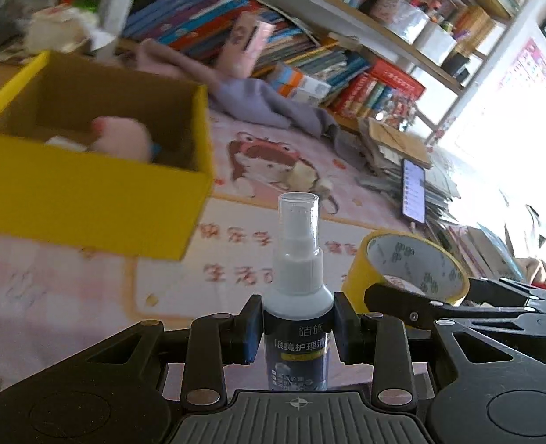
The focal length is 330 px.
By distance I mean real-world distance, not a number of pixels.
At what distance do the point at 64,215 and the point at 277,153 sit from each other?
449mm

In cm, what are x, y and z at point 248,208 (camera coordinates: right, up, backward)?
(-3.5, 1.9, -46.5)

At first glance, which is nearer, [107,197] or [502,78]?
[107,197]

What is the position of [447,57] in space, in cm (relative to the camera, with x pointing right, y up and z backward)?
(49.9, 48.4, -77.0)

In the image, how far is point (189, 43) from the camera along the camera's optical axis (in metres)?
0.683

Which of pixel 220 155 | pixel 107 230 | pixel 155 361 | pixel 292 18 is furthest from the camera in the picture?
pixel 292 18

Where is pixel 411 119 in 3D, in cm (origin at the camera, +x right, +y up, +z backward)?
(42.7, 32.2, -92.0)

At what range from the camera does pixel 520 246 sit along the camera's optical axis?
1.497 m

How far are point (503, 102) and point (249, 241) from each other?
1485 mm

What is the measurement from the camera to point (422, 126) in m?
0.968

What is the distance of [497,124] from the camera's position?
1.284 meters

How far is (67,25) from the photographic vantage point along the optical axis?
15.19 inches

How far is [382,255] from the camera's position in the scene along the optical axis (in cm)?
24.7

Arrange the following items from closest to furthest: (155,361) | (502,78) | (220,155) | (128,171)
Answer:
(155,361), (128,171), (220,155), (502,78)

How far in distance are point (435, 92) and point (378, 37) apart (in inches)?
16.81

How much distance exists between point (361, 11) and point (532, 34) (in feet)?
3.257

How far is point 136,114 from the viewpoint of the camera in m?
0.414

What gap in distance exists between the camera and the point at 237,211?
0.451m

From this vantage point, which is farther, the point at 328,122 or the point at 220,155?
the point at 328,122

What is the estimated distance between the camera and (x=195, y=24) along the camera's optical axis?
0.654 metres

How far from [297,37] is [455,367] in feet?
2.719

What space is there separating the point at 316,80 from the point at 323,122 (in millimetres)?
111
